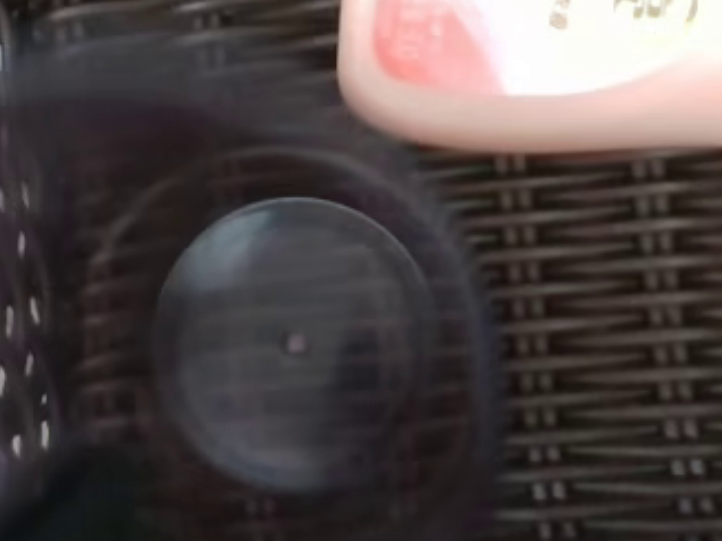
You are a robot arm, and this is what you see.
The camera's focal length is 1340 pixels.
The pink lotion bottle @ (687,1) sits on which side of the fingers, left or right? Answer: Right, that's it.
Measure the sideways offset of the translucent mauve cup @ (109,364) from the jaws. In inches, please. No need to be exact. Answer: About 2 inches to the left, I think.
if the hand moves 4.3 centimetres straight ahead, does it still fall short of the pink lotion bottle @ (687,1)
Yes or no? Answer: Yes.
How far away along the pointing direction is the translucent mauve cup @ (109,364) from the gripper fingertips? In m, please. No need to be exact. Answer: 0.08 metres ahead.
